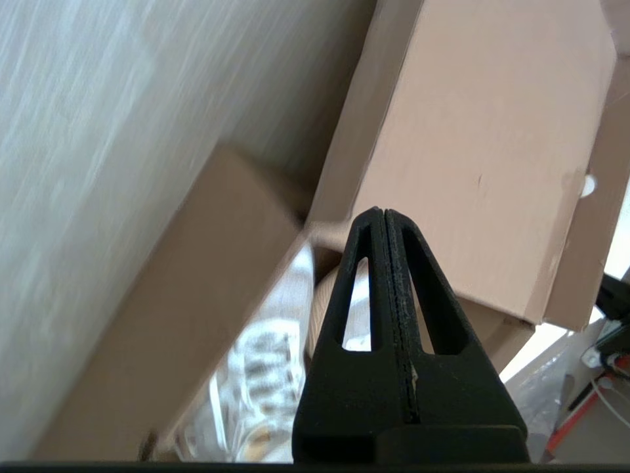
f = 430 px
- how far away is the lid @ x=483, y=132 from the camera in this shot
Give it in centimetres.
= 28.8
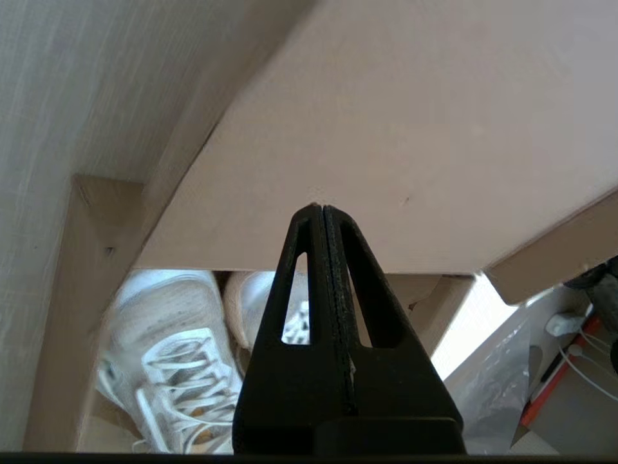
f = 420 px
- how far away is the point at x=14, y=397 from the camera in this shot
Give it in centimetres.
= 29.1
